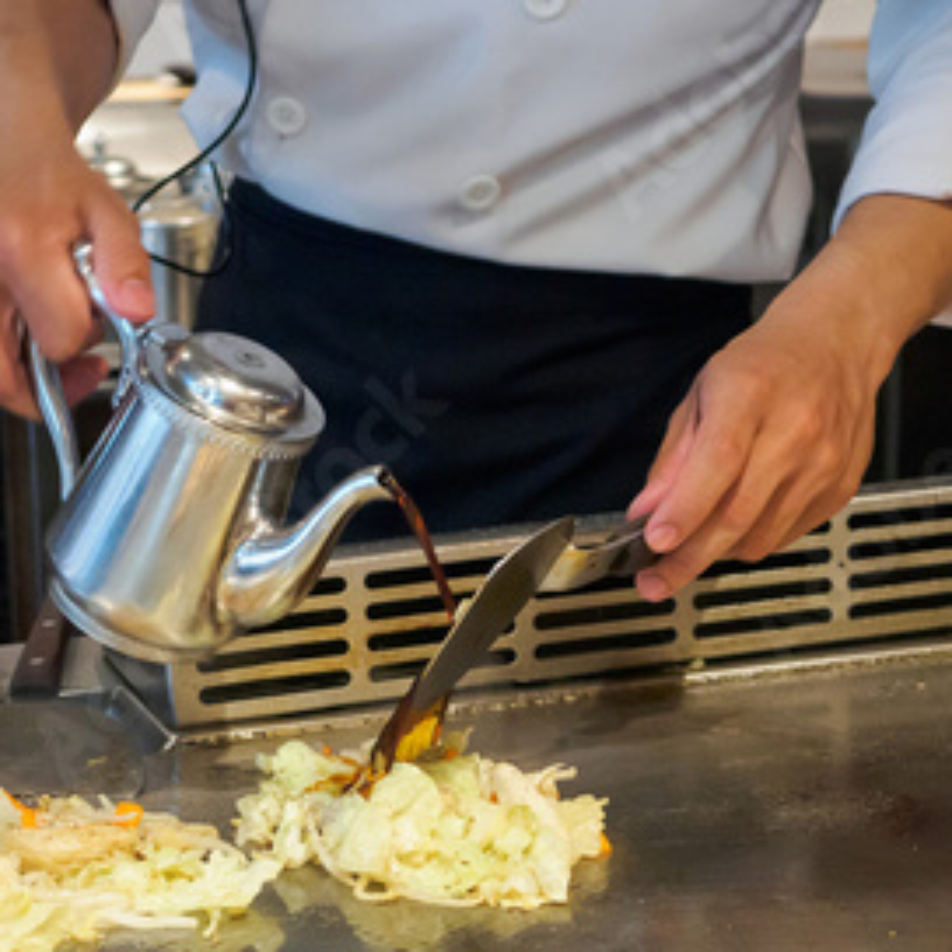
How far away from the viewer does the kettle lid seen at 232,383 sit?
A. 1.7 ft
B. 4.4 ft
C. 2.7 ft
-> B.
